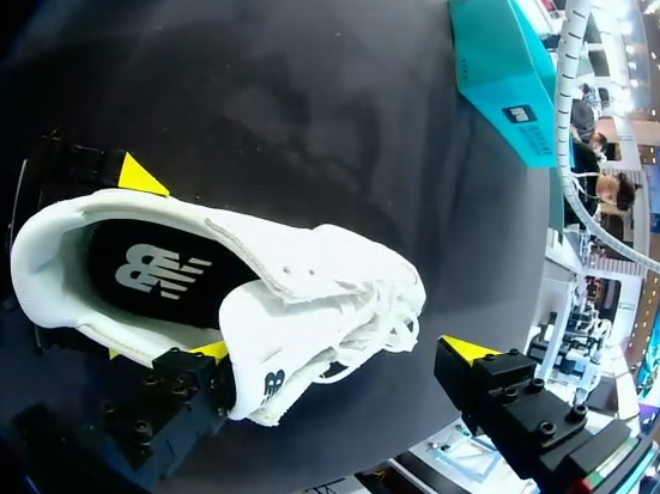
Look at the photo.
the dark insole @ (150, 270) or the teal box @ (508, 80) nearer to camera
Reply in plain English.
That would be the dark insole.
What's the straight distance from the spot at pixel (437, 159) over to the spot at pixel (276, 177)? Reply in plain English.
Straight line: 21.2 centimeters.
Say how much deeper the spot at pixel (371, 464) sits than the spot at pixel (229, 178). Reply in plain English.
by 12.9 centimeters
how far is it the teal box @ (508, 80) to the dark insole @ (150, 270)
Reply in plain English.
The distance is about 44.9 centimeters.
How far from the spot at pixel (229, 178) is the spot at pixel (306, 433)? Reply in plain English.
About 28.4 centimeters.
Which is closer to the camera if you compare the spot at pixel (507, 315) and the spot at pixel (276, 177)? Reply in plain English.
The spot at pixel (276, 177) is nearer.
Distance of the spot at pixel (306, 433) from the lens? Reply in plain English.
23.8 centimeters or so.
